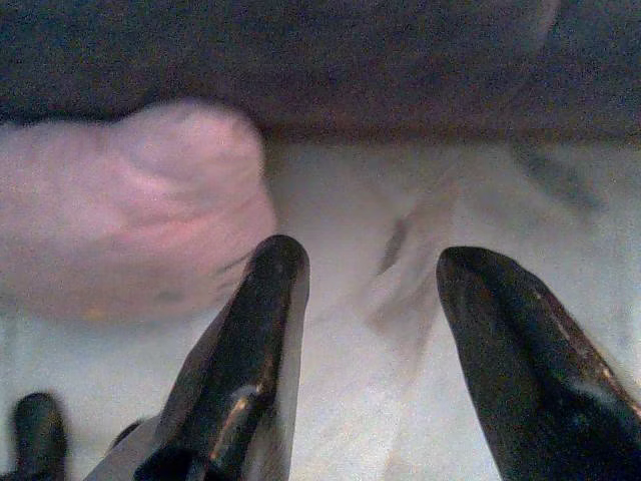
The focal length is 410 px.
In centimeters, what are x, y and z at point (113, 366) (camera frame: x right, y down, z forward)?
(-32.3, 20.2, 62.4)

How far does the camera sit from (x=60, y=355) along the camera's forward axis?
621 mm

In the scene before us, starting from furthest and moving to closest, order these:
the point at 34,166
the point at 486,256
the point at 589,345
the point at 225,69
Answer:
the point at 34,166 > the point at 225,69 > the point at 486,256 > the point at 589,345

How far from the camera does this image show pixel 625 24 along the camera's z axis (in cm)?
32.5

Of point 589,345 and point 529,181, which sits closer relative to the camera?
point 589,345

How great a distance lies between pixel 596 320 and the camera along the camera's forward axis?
2.344ft

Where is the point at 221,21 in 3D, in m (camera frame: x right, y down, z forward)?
(-0.071, -0.151, 0.285)

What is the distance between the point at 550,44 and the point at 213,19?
26.9 centimetres

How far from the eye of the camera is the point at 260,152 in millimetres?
400

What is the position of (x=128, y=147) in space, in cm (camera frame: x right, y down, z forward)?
(-17.8, -8.1, 37.1)

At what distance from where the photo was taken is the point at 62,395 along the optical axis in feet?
2.014

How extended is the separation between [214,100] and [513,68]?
26.4cm

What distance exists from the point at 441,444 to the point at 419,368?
0.120 m

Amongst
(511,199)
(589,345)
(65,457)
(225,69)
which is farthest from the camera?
(511,199)

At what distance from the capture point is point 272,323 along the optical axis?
0.064m

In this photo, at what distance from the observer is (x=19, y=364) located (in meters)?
0.616

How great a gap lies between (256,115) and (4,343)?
558 mm

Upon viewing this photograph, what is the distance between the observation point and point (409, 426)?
2.086ft

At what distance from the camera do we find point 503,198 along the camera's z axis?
774mm

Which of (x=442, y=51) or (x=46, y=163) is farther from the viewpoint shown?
(x=46, y=163)

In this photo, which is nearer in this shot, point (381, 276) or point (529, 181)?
point (381, 276)

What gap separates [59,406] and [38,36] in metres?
0.554
